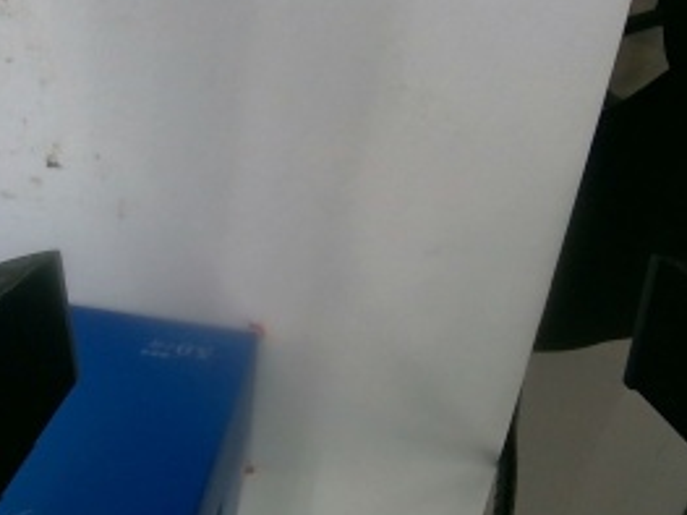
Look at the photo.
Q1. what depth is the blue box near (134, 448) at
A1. 21.0 centimeters, roughly.

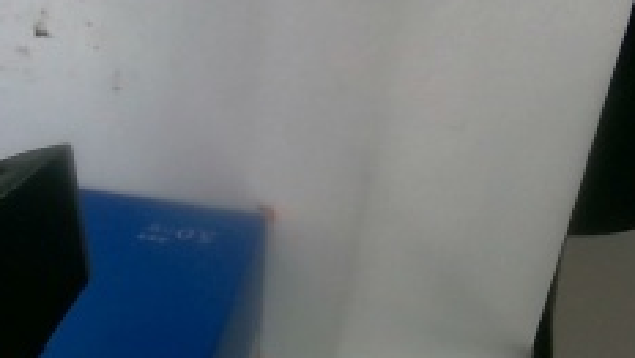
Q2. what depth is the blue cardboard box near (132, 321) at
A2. 21.9 centimeters, roughly.

